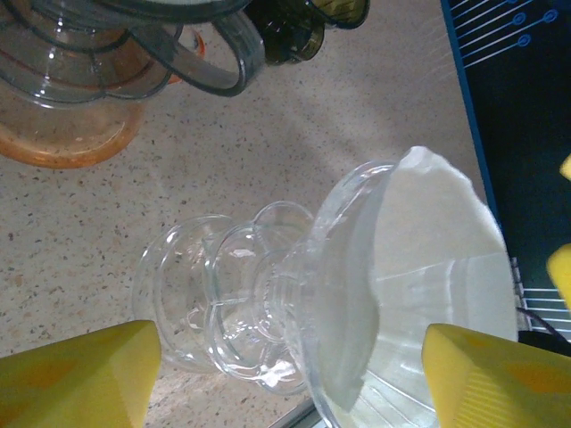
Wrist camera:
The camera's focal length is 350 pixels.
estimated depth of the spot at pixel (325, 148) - 36 cm
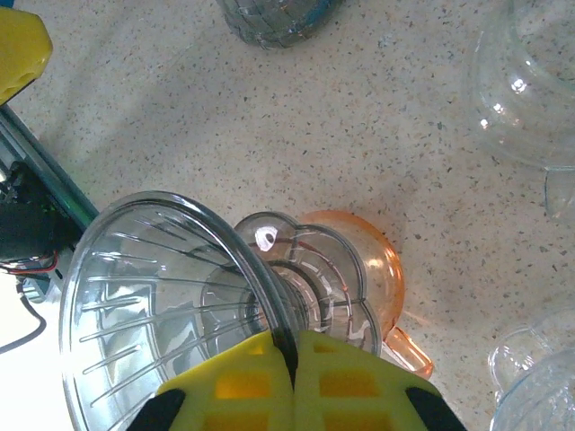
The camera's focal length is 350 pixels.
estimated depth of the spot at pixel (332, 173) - 26 cm
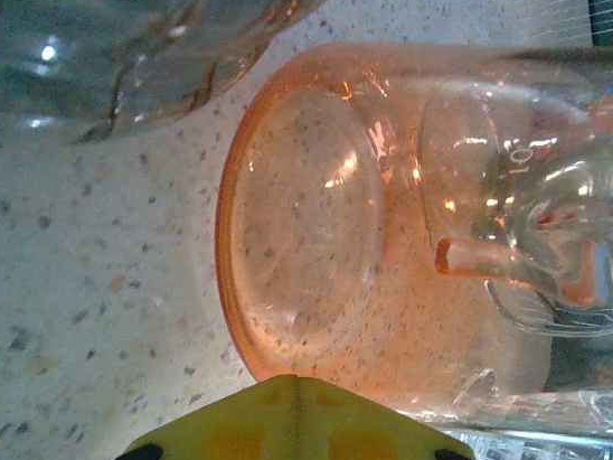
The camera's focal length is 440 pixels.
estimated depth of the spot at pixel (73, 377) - 8 cm
